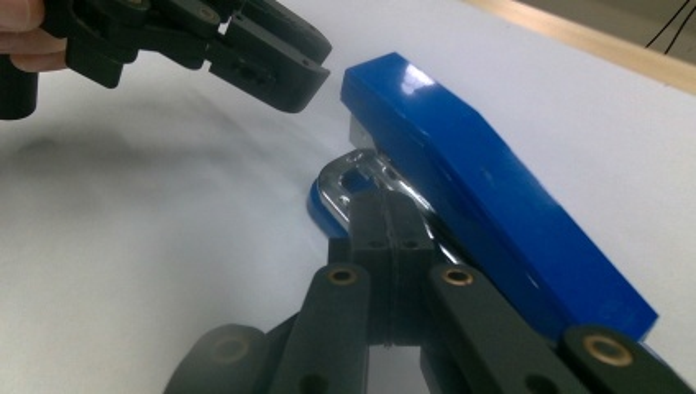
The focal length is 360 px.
Question: What distance separates pixel column 547, row 247 from the camera in metres?
Answer: 0.091 m or so.

Question: For this image, determine the depth of the stapler located at column 483, row 179. Give it in metres.
Answer: Depth: 0.097 m.

Question: How far is pixel column 127, row 347 from where the picture was taken in metres?
Answer: Looks like 0.115 m.

Question: Estimate the camera's range to pixel column 365, row 209. Give it in metres.
Answer: Its depth is about 0.088 m.

Question: In this picture, how far from the camera is pixel column 412, row 22 in metres?
Answer: Roughly 0.274 m from the viewpoint.

Question: please estimate depth for pixel column 20, row 330
Give it in metres.
Answer: That's 0.118 m.

Question: i need the depth for pixel column 445, row 107
Give it in metres.
Answer: It's about 0.107 m away.

Question: Between the stapler located at column 483, row 179 and pixel column 412, row 22, how far is it in metres?
Answer: They're about 0.221 m apart.

